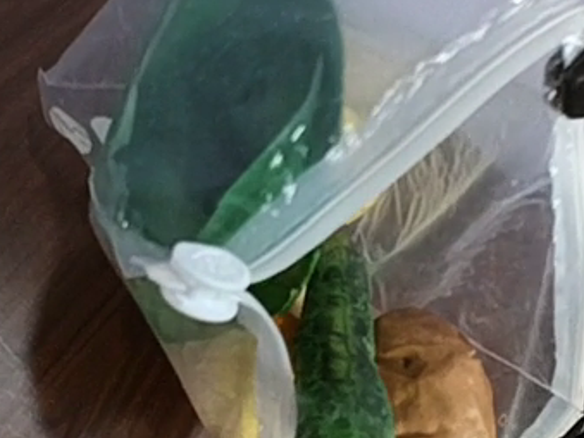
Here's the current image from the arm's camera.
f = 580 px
Operator: What's the z-distance of point x=279, y=252 from the camera? Report lengths in cm.
Robot: 11.8 cm
Operator: What's the z-distance of point x=348, y=75 from the camera? Report lengths in cm.
Robot: 12.2 cm
Operator: What's the z-distance of point x=405, y=368 from the camera? Report lengths in cm.
Robot: 20.1 cm
Operator: What's the z-distance of point x=267, y=56 from the camera? Report lengths in cm.
Robot: 12.9 cm
Operator: What's the z-distance of point x=205, y=19 from the camera? Report lengths in cm.
Robot: 13.8 cm
